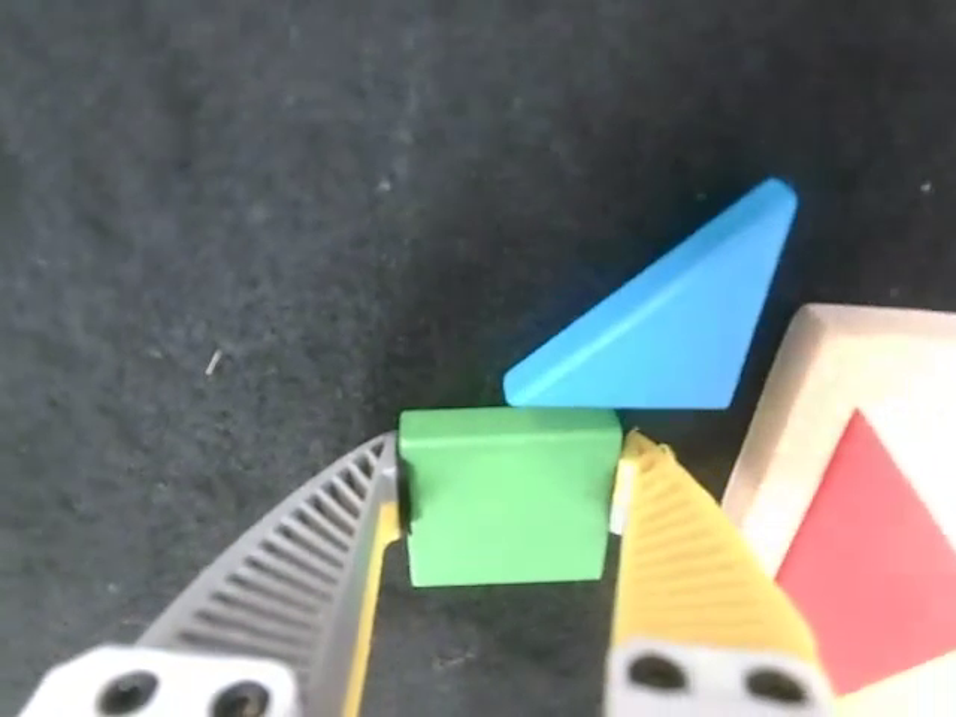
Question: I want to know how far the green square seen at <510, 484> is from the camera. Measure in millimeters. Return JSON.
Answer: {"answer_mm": 116}

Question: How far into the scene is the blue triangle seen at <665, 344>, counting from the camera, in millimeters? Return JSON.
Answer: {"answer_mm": 104}

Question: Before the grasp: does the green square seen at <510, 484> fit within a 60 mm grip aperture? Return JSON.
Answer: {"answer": true}

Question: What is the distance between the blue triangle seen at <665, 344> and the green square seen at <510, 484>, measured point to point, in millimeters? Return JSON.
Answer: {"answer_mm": 35}

